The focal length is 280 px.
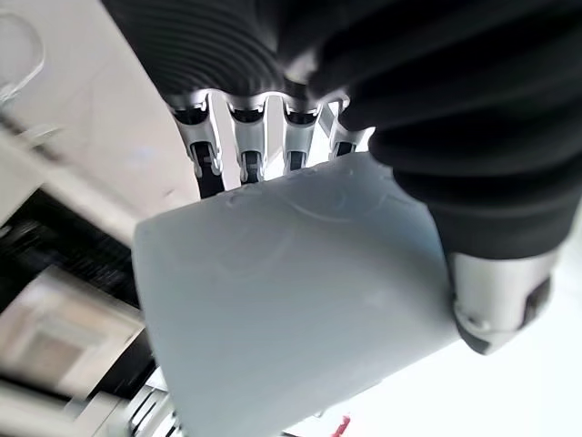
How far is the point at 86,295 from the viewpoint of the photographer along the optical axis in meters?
0.730

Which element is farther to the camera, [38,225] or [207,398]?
[38,225]

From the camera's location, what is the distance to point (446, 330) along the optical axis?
0.090 meters

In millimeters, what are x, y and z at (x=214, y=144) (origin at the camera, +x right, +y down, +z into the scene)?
(-39, -42, 132)

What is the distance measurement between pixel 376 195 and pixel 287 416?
0.074 metres

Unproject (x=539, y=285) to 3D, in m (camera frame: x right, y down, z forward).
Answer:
(0.063, 0.013, 0.074)

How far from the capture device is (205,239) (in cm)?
9.0

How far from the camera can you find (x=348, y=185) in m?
0.100

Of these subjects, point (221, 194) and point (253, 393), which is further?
point (221, 194)

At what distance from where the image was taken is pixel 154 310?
0.083m

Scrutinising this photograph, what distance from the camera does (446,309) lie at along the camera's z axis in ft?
0.293

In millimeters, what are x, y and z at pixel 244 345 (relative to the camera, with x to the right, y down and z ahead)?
(-15, 31, 80)

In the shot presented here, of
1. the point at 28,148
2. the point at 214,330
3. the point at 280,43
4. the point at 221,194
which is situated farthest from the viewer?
the point at 28,148

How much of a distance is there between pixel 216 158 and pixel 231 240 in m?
0.067

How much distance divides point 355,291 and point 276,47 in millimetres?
66

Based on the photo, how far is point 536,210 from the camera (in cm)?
6.1

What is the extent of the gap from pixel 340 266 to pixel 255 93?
2.22 inches

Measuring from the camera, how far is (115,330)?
0.775 meters

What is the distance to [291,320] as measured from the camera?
0.082m

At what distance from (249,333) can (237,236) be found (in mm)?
30

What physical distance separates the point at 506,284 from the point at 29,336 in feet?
3.146

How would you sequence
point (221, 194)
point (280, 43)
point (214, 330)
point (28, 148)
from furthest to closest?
point (28, 148), point (221, 194), point (214, 330), point (280, 43)

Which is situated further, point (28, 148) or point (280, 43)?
point (28, 148)
